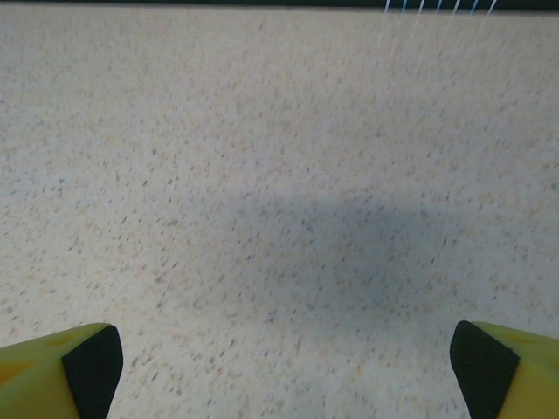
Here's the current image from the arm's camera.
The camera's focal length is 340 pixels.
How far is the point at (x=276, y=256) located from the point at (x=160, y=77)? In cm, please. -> roughly 22.6cm
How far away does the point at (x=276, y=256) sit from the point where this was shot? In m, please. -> It's 0.238m away.
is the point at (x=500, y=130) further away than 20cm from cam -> yes
